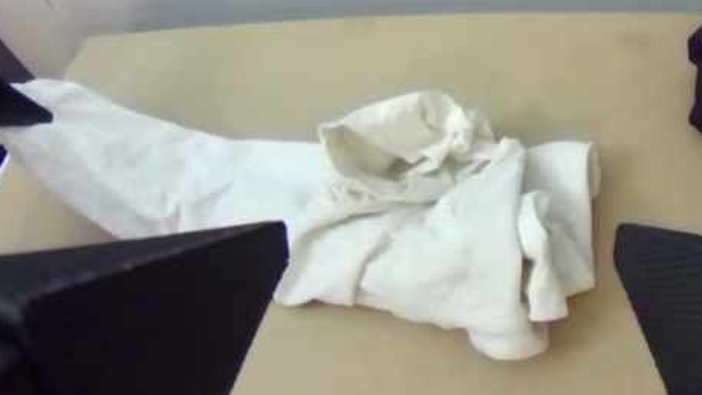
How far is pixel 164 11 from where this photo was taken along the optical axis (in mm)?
946

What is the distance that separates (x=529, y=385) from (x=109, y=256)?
1.069ft

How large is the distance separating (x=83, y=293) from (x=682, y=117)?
44.5 centimetres

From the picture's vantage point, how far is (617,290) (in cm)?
33.5

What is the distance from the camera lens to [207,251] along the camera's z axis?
0.274 ft

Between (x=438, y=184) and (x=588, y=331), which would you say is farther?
(x=438, y=184)

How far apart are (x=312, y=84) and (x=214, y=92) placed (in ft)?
0.46

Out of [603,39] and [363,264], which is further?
[603,39]

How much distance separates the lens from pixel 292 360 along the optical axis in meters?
0.41

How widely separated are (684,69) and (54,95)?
2.111 ft

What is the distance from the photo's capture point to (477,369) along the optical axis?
1.152 feet

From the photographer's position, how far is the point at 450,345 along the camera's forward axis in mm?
369

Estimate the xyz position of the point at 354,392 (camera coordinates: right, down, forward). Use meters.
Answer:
(-0.003, 0.147, 0.379)

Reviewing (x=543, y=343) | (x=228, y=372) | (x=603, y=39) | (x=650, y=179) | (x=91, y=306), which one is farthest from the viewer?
(x=603, y=39)

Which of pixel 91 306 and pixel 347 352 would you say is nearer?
pixel 91 306

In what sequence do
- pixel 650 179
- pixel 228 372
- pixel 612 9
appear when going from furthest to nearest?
pixel 612 9 → pixel 650 179 → pixel 228 372

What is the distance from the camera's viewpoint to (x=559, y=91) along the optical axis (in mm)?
434

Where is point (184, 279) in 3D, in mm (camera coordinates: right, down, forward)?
(-26, 13, 78)

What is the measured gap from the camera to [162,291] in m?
0.07

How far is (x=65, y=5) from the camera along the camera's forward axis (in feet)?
3.56

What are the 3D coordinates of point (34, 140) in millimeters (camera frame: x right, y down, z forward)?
(-346, -43, 493)

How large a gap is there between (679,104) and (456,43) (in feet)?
0.76
